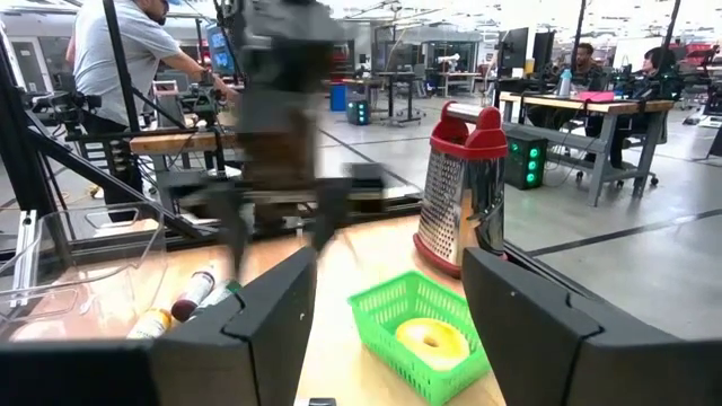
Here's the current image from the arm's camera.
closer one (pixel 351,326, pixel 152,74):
Pixel 351,326
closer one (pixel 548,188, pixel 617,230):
Pixel 617,230
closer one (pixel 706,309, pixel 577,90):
Pixel 706,309
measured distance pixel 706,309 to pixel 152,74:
3.0 m
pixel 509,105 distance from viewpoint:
3.8 m
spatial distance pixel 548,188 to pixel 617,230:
0.9 m
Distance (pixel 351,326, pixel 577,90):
3.7 m
